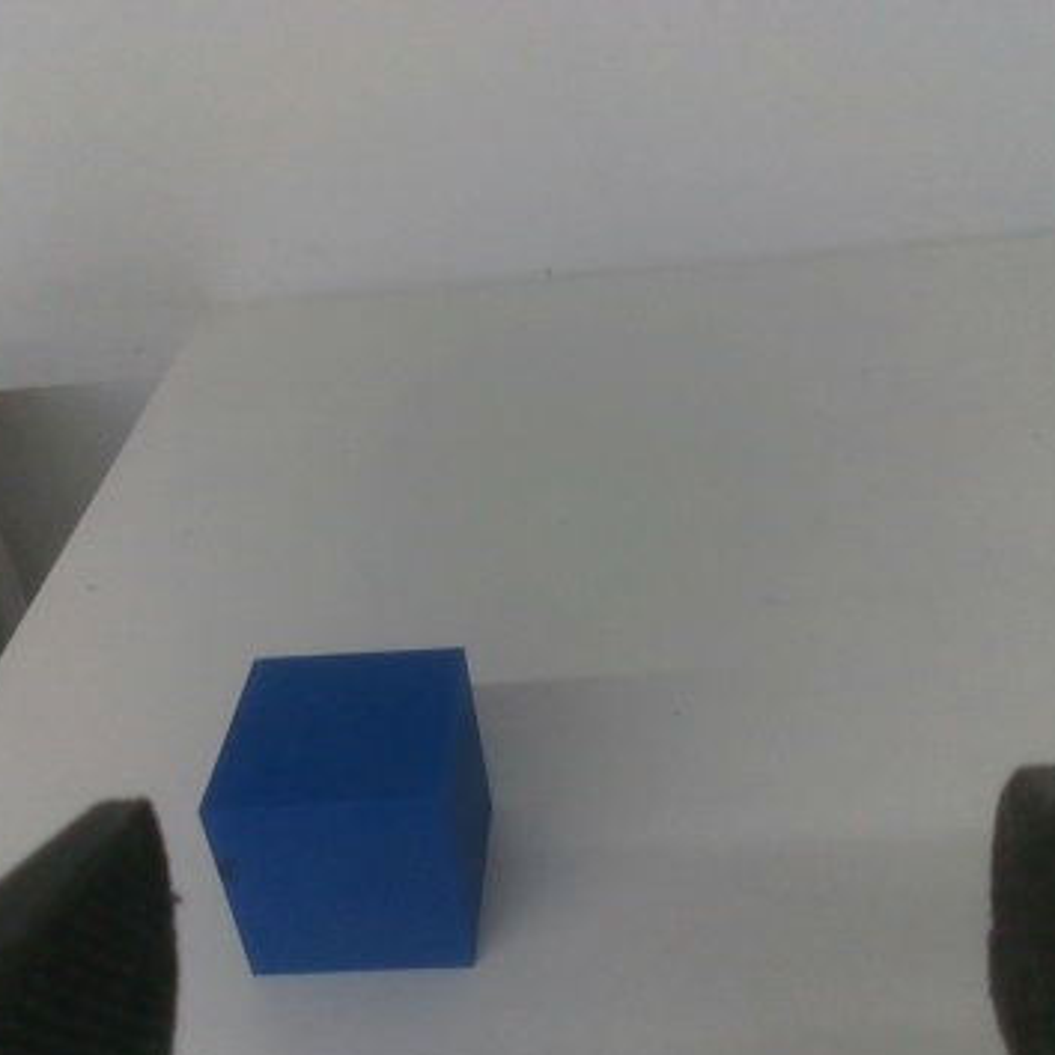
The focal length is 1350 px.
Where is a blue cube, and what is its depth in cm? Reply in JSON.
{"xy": [350, 794], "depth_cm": 25.2}
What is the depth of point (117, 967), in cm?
10.6
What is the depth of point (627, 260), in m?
0.601
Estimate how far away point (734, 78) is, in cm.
55.8
